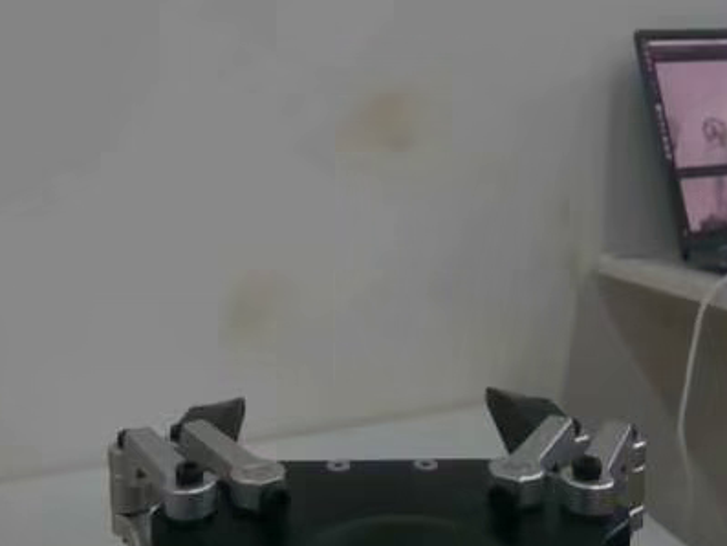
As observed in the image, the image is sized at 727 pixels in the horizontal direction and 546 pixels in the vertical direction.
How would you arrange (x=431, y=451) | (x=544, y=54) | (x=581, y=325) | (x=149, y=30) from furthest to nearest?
1. (x=581, y=325)
2. (x=544, y=54)
3. (x=431, y=451)
4. (x=149, y=30)

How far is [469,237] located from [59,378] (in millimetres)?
447

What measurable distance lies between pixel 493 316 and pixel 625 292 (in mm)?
176

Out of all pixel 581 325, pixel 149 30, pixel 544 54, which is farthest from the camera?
pixel 581 325

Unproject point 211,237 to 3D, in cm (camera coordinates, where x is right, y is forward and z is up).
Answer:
(-15.1, 59.2, 3.5)

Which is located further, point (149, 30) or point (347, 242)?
point (347, 242)

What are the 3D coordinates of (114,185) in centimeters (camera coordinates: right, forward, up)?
(-23.5, 55.9, 8.2)

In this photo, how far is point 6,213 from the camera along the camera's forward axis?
537mm

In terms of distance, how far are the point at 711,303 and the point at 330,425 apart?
0.39 m

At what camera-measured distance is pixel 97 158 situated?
1.806 ft

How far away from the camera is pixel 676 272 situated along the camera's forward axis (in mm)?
609

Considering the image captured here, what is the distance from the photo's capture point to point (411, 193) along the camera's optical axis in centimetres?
64.6

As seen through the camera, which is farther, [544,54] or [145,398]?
[544,54]

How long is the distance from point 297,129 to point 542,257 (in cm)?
31.8

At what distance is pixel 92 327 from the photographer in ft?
1.88

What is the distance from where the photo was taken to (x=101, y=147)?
0.55 metres

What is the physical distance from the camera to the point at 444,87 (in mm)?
638

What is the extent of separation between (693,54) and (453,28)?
0.916 feet

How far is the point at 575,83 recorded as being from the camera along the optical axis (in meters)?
0.68

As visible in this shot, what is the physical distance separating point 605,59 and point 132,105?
1.690 feet

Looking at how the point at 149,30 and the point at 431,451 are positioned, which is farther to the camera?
the point at 431,451

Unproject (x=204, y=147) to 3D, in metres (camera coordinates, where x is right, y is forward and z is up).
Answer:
(-0.155, 0.577, 0.121)

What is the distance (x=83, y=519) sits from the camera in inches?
19.73
